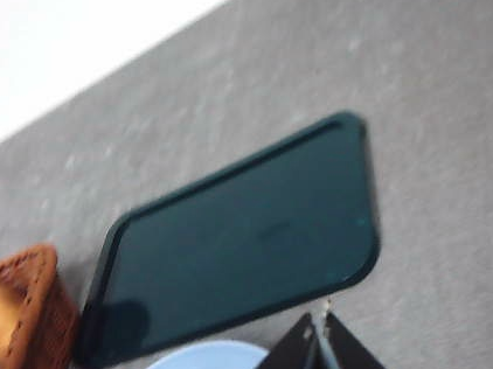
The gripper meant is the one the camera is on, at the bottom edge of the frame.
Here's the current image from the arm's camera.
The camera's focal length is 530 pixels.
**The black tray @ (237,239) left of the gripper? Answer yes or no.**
yes

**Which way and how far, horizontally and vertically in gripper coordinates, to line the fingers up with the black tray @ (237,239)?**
61 mm to the left, 82 mm down

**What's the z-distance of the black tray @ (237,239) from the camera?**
396 mm

